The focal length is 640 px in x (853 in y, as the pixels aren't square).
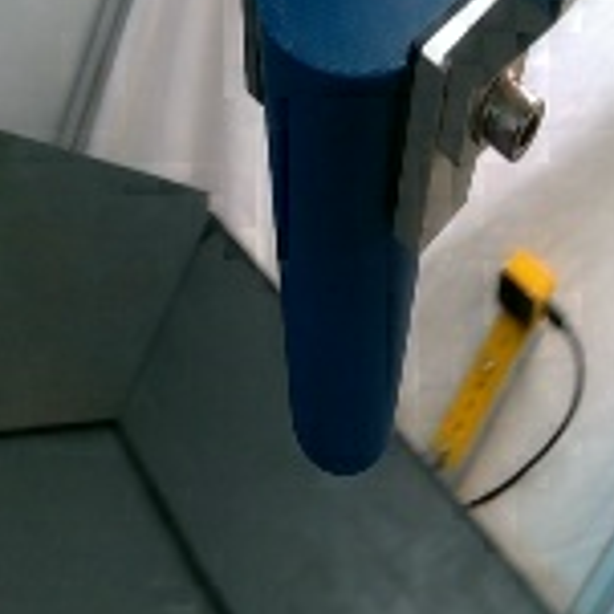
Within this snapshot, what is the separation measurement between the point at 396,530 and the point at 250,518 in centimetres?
13.4

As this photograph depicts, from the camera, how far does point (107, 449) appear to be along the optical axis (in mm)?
637

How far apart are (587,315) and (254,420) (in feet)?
1.110

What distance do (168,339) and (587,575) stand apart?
0.458 meters

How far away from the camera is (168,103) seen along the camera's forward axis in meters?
0.944

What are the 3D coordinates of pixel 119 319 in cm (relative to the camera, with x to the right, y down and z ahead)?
(-19.6, 0.9, 67.0)

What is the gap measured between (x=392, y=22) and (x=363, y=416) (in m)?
0.101

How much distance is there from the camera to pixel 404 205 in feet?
0.421

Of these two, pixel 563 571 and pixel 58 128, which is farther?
pixel 58 128

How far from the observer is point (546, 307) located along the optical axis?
1.936 feet

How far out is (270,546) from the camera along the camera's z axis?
22.99 inches

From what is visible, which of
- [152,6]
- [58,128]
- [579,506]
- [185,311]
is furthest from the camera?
[58,128]

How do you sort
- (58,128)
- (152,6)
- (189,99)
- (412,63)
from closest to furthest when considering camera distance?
(412,63) < (189,99) < (152,6) < (58,128)

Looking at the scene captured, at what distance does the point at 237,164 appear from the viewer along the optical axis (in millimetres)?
853

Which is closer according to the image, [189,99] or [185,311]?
[185,311]

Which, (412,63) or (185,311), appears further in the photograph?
(185,311)

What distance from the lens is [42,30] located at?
96.7 centimetres

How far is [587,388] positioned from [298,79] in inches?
22.90

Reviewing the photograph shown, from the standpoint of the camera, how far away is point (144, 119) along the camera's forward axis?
3.189 feet

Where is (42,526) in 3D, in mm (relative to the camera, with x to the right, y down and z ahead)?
(-216, 134, 526)

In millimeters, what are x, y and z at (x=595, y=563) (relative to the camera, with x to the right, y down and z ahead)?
(273, 181, 607)

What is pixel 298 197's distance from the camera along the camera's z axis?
0.137 metres

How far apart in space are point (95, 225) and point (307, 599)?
13.55 inches
